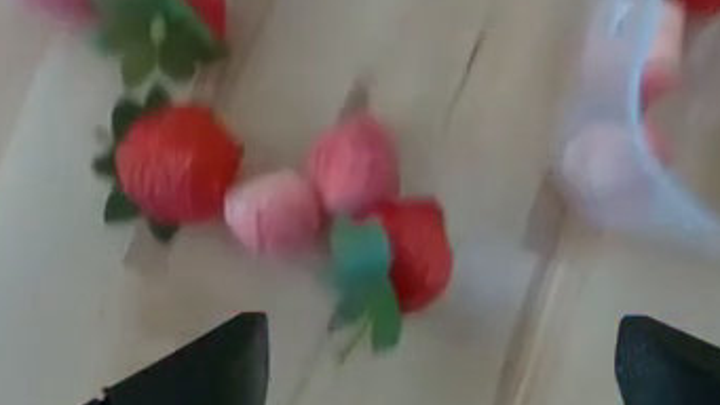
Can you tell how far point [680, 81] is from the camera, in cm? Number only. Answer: 21.2
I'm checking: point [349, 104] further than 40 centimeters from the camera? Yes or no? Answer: No
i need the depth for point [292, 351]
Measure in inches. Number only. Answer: 7.9
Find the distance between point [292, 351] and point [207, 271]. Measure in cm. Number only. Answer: 3.4
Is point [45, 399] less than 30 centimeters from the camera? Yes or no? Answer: Yes
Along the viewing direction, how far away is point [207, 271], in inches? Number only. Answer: 7.9
